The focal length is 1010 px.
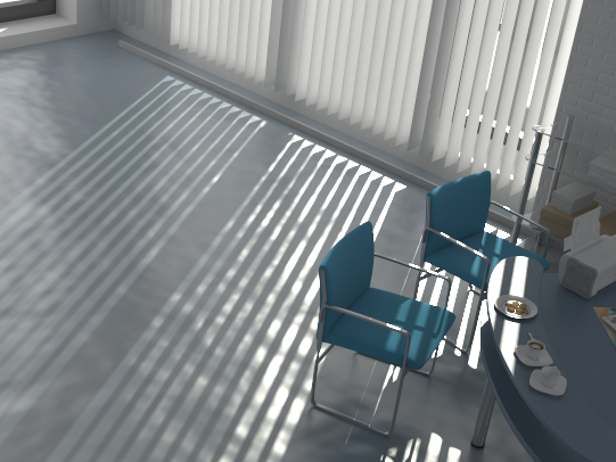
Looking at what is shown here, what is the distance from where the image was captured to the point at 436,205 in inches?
193

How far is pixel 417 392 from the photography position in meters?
4.64

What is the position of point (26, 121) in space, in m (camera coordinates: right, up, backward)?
(-1.83, 0.72, -6.77)

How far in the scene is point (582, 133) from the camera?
541cm

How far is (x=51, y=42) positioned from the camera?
811 centimetres

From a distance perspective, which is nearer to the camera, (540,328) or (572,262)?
(540,328)

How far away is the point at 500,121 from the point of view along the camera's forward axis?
6.15 metres

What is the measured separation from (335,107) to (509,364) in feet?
13.0

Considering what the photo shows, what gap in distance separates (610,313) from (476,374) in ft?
3.28

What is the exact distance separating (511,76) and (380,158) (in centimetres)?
121

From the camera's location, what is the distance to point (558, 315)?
154 inches

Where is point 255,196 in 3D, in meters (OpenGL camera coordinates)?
(-0.31, 0.21, -6.19)

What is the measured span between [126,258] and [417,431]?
6.22 feet

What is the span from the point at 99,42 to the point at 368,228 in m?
4.44

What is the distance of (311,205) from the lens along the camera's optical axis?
6.17 m

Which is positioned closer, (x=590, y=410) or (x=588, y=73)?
(x=590, y=410)

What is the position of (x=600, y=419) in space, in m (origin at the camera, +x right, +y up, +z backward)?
(0.92, -0.60, -3.12)

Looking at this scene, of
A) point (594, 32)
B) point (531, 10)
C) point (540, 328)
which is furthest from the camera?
point (531, 10)

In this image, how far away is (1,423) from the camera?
13.7ft

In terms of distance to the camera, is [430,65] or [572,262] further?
[430,65]

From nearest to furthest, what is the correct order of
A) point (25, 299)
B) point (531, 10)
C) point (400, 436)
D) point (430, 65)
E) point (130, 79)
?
1. point (400, 436)
2. point (25, 299)
3. point (531, 10)
4. point (430, 65)
5. point (130, 79)

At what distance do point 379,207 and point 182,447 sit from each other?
252 cm

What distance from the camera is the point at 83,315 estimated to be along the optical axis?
490 centimetres
